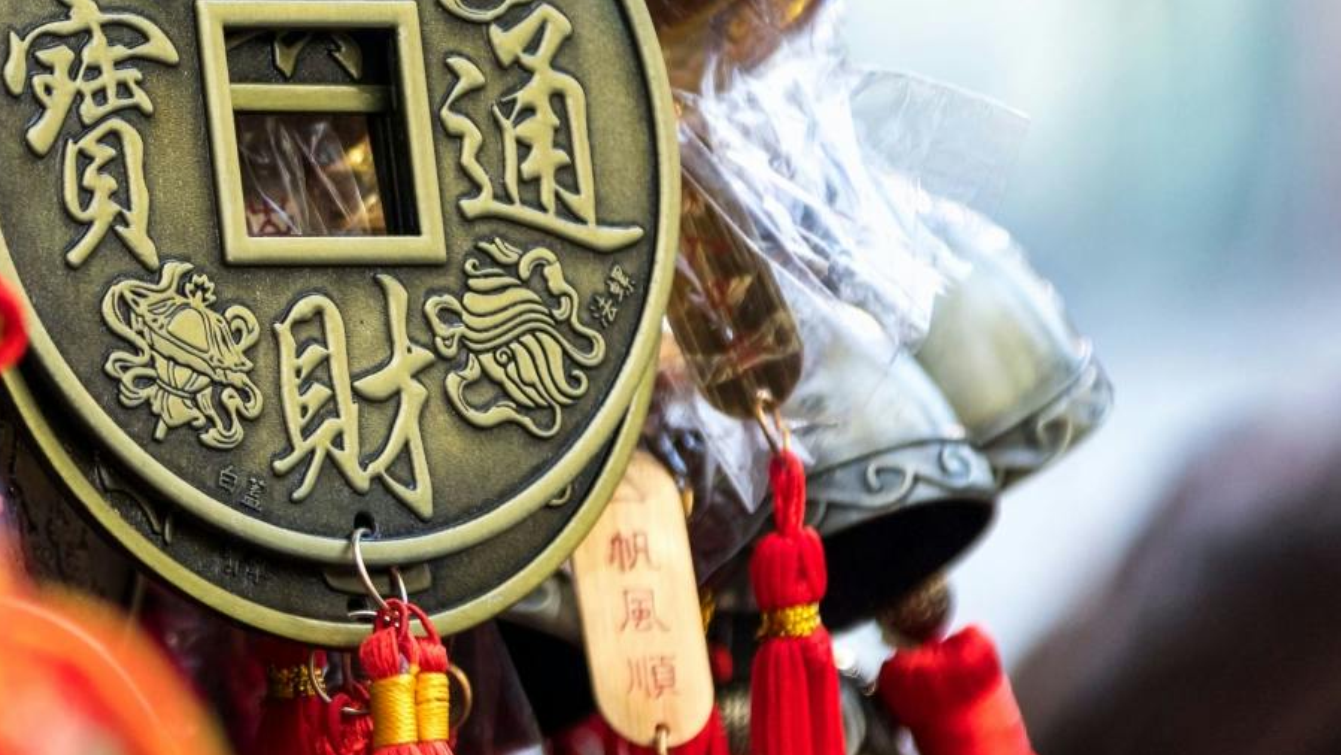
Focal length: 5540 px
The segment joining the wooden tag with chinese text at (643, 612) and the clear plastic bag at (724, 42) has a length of 5.7 cm.
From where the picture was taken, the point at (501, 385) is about 50.0 cm away.
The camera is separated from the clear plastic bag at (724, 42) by 53.4 cm.
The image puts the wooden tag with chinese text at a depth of 52.0 cm.
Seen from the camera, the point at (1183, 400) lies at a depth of 74.0 cm.
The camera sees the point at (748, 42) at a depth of 53.6 cm.
